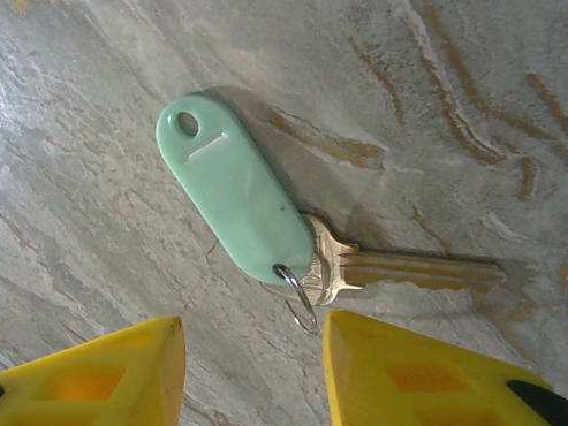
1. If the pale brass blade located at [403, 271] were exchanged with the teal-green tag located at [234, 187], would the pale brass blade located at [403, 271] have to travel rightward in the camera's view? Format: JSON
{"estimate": "no"}
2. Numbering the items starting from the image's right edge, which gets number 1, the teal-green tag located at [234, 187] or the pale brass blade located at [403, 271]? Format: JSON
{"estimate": "the pale brass blade"}
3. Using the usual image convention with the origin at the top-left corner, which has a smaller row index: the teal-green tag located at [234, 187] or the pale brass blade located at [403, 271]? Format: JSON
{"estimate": "the teal-green tag"}
